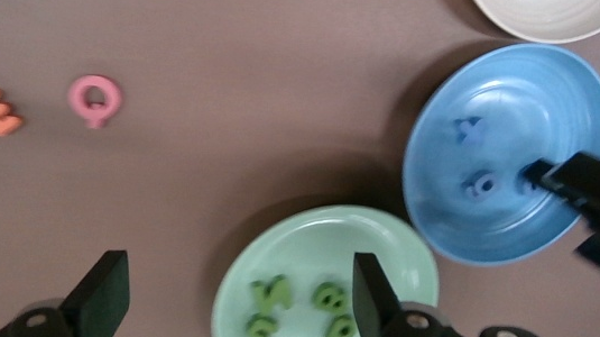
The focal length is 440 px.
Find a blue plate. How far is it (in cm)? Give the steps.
Location: (528, 102)
Endpoints: (448, 256), (563, 49)
Size in pixels = sqrt((563 - 448)**2 + (256 - 49)**2) = 237 px
Physical size ~ 19.5 cm
Depth = focal length * physical size / size in pixels = 440 * 19.5 / 237 = 36.2 cm
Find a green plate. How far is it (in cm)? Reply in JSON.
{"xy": [310, 248], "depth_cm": 37.7}
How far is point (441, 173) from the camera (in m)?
0.38
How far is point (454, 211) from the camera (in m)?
0.39
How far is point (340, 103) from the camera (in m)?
0.35
